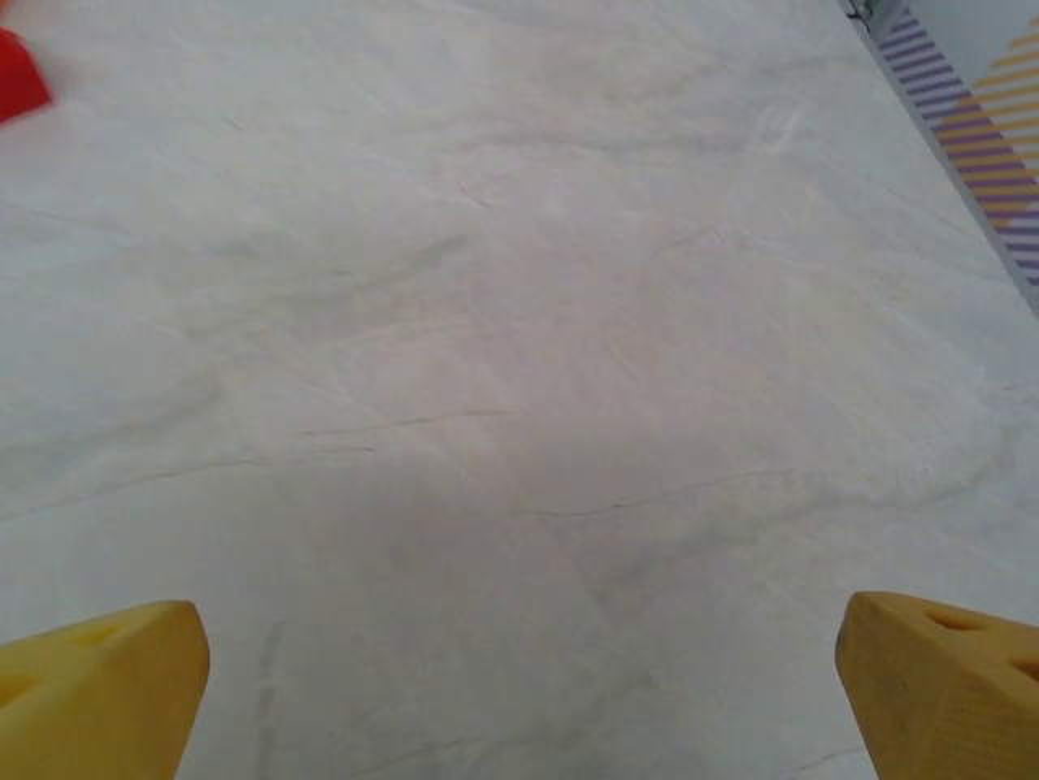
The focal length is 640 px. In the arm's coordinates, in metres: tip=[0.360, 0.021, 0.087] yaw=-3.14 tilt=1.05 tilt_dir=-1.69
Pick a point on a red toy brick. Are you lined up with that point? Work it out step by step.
Red toy brick: pixel (26, 98)
Spot straight below the gripper: (463, 699)
Offset right in the image ~ -0.156 m
Offset up in the image ~ 0.178 m
Image right, in the arm's axes = (cos(yaw), sin(yaw)) = (cos(-3.14), sin(-3.14)) = (-1.000, -0.002)
Image up, in the arm's axes = (-sin(yaw), cos(yaw)) = (0.002, -1.000)
Move = offset right * image right + offset up * image up = -0.156 * (-1.000, -0.002) + 0.178 * (0.002, -1.000) = (0.156, -0.178) m
Target = tip + move = (0.360, 0.021) + (0.156, -0.178) = (0.516, -0.157) m
Distance to move = sqrt(0.156**2 + (-0.178)**2) = 0.237 m
Lined up (within 0.02 m)? 0.237 >= 0.02, so no
